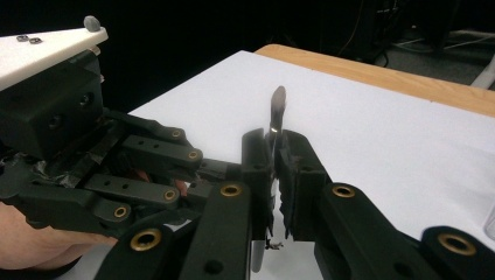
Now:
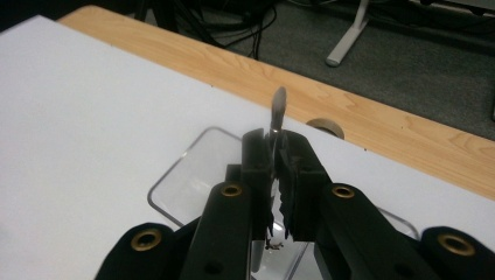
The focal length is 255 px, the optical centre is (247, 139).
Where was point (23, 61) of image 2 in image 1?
[244, 79]
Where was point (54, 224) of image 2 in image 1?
hidden
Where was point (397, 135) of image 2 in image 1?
out of view
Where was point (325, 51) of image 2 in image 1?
hidden
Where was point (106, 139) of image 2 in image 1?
[344, 138]
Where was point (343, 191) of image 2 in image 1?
on the gripper
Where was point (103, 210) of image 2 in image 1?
[369, 193]
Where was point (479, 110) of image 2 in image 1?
out of view
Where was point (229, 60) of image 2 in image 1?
[427, 83]
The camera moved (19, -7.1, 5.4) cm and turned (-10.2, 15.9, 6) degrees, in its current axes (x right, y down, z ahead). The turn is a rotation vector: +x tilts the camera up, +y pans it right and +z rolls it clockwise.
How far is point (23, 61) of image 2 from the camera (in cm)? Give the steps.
Same point in image 1: (244, 79)
Lens distortion: small
Corrected for the turn = (244, 79) rotated by (10.2, -15.9, -6) degrees = (159, 29)
Shift in x = 159 - 23 = 136 px
Pixels from centre = 159 - 247 = -88 px
Depth = (focal length · move right - pixels from centre · move ahead) / shift = (255 · 19 - (-88) · 5.4) / 136 = (4845 - (-475.2)) / 136 = 5320.2 / 136 = 39.1 cm
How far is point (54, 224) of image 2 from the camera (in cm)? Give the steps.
Same point in image 1: hidden, so can't triangulate
Estimated depth ≈ 23.4 cm
